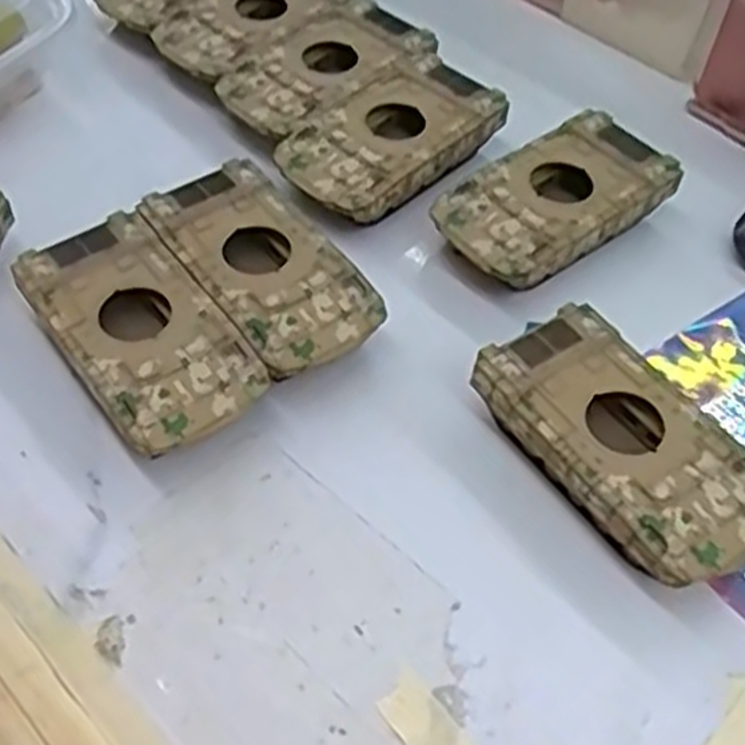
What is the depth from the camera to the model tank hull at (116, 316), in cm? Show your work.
Opposite edges: (69, 236), (213, 431)
True size parallel to the image plane ≈ 8.3 cm
Apparent size = sqrt((213 - 69)^2 + (431 - 236)^2) = 242 px
Focal length ≈ 950 px
Distance from the camera = focal length * true size / apparent size = 950 * 8.3 / 242 = 32.6 cm
